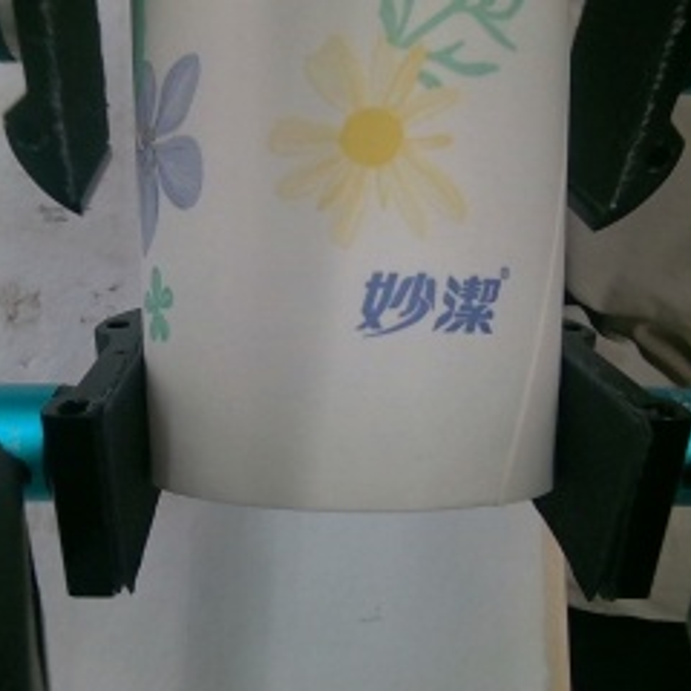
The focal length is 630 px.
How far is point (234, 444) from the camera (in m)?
0.061
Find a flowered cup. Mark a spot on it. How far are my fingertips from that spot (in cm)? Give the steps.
Where the fingertips would meet: at (335, 386), depth ≈ 11.4 cm
Flowered cup: at (352, 122), depth ≈ 5.5 cm
Ahead = object depth − fingertip depth = 5.5 − 11.4 = -5.9 cm
Right of the fingertips ≈ -0.3 cm
Down from the fingertips ≈ -2.7 cm
Distance = √(ahead² + right² + down²) = √((-5.9)² + (-0.3)² + (-2.7)²) = 6.5 cm
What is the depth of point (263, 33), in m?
0.057
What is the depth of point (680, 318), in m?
0.367
